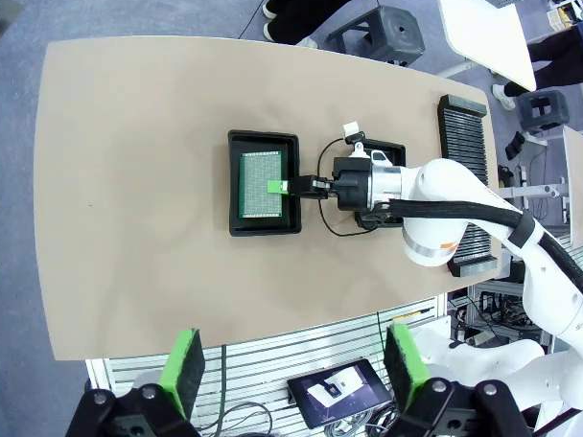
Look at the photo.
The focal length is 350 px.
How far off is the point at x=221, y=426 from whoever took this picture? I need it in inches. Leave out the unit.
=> 28
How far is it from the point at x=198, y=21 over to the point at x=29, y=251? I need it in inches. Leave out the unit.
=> 51
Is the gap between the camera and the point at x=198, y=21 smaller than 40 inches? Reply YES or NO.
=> NO.
